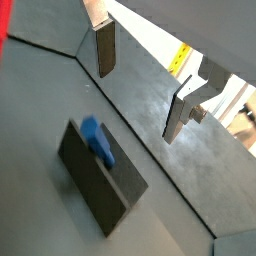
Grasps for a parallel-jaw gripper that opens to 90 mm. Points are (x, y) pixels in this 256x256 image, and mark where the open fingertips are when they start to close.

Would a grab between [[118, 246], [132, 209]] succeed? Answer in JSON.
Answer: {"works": false, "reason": "off_balance"}

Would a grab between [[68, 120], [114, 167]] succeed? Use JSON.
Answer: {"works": true}

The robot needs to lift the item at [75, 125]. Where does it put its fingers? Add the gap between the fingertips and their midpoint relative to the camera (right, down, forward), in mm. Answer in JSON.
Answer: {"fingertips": [[62, 125], [110, 168]], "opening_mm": 71, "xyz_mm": [-47, 17, 194]}

